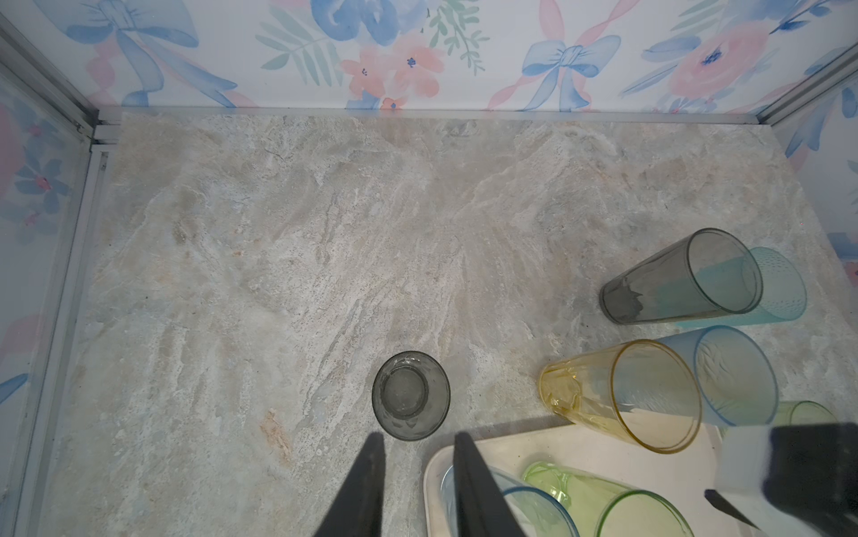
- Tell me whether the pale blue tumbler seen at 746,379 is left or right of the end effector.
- Right
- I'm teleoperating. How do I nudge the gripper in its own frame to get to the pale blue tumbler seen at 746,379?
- 0.308 metres right; 0.125 metres down; 0.150 metres forward
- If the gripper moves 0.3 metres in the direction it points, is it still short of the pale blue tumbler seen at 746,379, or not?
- No
